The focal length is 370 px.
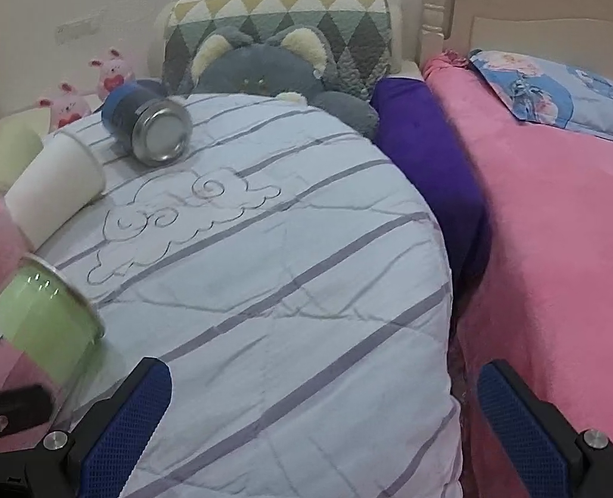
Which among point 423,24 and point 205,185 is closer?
point 205,185

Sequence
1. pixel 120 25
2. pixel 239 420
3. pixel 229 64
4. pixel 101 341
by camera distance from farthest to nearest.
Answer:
pixel 120 25, pixel 229 64, pixel 101 341, pixel 239 420

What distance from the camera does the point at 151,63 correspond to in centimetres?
96.4

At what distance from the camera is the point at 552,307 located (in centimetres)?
38.8

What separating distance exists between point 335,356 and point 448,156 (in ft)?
1.74

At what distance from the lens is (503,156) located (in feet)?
2.02

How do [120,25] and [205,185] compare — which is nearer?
[205,185]

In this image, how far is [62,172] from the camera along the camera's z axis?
241 mm

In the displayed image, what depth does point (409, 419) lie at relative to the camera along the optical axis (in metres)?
0.16

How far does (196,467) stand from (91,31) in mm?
1508

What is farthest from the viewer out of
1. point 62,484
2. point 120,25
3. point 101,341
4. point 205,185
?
point 120,25

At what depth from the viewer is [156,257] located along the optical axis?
0.23 meters

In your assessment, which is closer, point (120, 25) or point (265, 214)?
point (265, 214)

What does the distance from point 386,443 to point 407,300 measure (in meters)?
0.08

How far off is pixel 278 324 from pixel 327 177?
143mm

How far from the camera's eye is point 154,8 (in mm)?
994

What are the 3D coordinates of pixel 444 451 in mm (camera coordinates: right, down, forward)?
(72, 107, 163)

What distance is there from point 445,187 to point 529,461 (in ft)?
1.71

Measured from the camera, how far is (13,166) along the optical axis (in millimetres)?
253

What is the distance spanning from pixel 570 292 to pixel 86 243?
54.4 cm

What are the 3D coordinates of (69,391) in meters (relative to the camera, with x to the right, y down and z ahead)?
(-0.130, 0.076, 0.159)

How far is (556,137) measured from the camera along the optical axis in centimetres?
68.2

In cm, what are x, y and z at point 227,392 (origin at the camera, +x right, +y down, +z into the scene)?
(-3.9, 6.9, 16.6)
